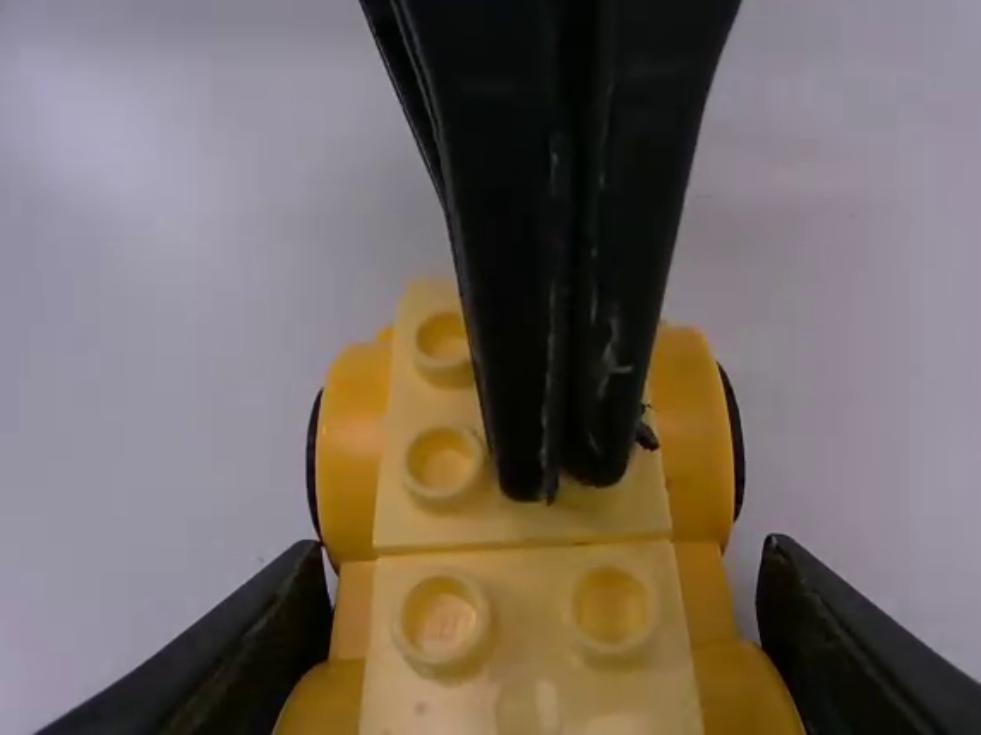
### the move, not forward, that aims the claw at the small yellow car at x=434, y=504?
1: left: 1.2 centimetres, up: 2.6 centimetres
2: left: 1.2 centimetres, down: 2.6 centimetres
1

